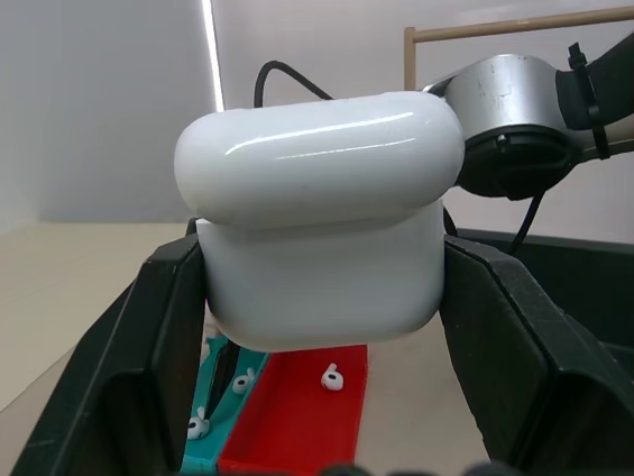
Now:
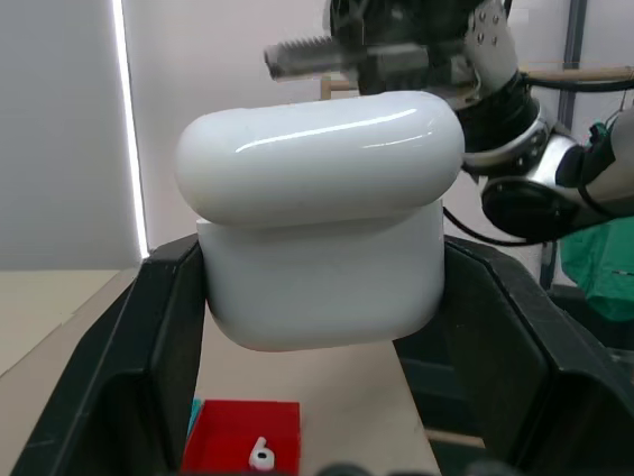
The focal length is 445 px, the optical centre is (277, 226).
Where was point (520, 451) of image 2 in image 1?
on the gripper
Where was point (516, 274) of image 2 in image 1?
on the gripper
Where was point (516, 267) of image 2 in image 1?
on the gripper
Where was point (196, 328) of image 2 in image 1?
on the gripper
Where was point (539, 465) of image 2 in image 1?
on the gripper
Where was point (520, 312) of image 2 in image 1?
on the gripper
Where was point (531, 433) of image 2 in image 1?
on the gripper
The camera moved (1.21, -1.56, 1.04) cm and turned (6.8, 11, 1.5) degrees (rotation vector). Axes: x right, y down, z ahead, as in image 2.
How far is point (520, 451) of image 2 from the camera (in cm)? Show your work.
Match in image 1: it moves with the camera, so can't triangulate
Depth: about 6.5 cm
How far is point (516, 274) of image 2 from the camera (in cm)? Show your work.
Match in image 1: it moves with the camera, so can't triangulate
Depth: about 7.5 cm
